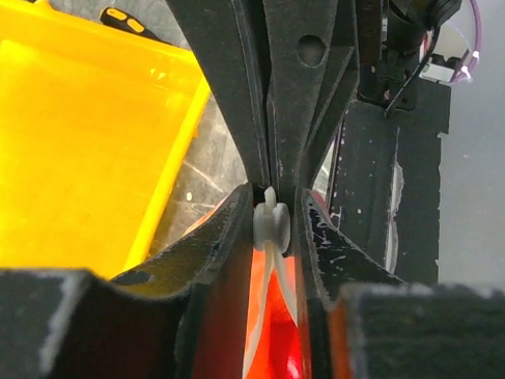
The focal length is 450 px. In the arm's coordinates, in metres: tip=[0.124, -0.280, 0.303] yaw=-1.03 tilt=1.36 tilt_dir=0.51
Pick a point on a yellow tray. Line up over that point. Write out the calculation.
Yellow tray: at (25, 133)
Where the gripper would land: (276, 196)
Error right in the image ≈ -0.216 m
Error up in the image ≈ 0.151 m
Image right, in the arm's axes = (cos(yaw), sin(yaw)) = (cos(-1.03), sin(-1.03)) = (0.515, -0.857)
Image up, in the arm's axes = (-sin(yaw), cos(yaw)) = (0.857, 0.515)
Move = error right × image right + error up × image up = -0.216 × (0.515, -0.857) + 0.151 × (0.857, 0.515) = (0.018, 0.263) m
New position = tip + move = (0.124, -0.280) + (0.018, 0.263) = (0.142, -0.017) m
Distance to move = √(0.018² + 0.263²) = 0.264 m
Lined up already (within 0.02 m)? 0.264 ≥ 0.02, so no
